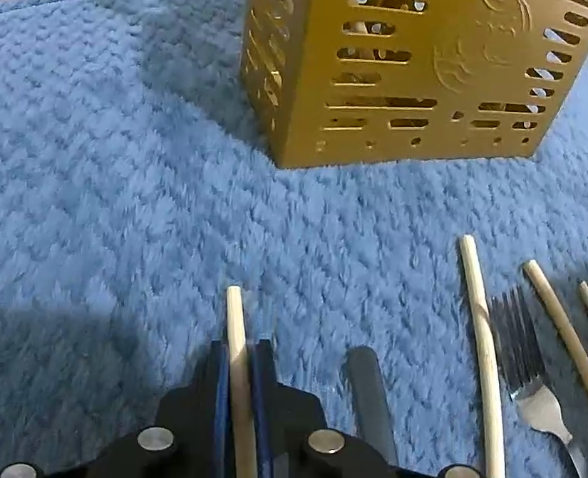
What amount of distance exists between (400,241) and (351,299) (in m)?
0.034

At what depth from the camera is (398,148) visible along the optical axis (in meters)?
0.185

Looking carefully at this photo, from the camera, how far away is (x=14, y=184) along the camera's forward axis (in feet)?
0.486

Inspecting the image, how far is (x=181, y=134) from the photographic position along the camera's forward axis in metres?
0.178

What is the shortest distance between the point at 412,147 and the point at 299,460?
0.148 metres

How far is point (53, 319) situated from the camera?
12.1 cm

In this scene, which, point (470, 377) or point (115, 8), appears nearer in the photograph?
point (470, 377)

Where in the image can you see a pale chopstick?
[246, 435]

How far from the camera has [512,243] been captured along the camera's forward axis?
175 millimetres

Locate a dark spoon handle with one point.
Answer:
(371, 406)

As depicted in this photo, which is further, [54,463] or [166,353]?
[166,353]

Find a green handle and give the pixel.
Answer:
[534, 400]

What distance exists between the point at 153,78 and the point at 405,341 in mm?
167

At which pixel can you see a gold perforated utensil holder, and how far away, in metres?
[418,30], 0.138 metres

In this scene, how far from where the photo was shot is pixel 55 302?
0.124m

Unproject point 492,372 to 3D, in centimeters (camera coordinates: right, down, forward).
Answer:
(6.7, 4.3, 13.2)

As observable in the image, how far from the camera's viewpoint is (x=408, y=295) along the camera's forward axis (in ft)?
0.492

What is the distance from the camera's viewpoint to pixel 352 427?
0.119 m

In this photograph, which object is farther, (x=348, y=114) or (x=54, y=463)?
(x=348, y=114)

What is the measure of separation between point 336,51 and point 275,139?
0.048 metres

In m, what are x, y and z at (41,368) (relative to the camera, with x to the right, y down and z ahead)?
(-0.074, 0.039, 0.111)
